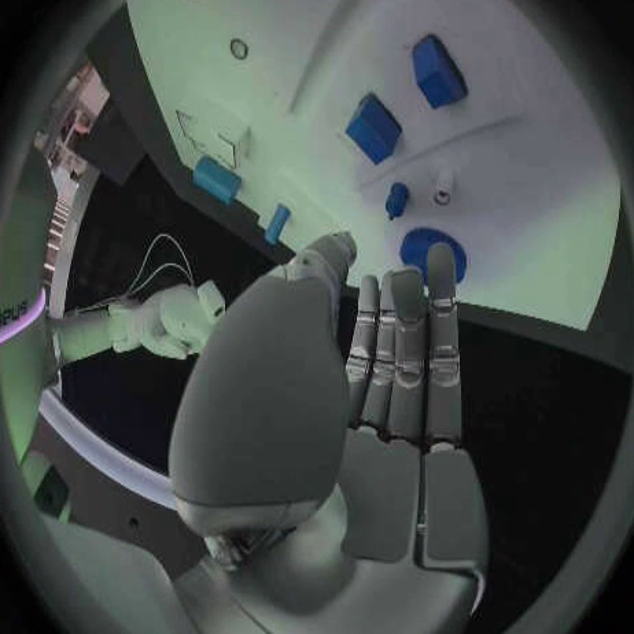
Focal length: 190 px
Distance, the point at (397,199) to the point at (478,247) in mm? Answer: 71
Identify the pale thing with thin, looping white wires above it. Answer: It is another robot hand and arm.
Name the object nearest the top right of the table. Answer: It is a blue block.
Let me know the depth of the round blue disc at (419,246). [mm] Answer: 133
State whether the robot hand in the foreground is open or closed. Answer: It is open.
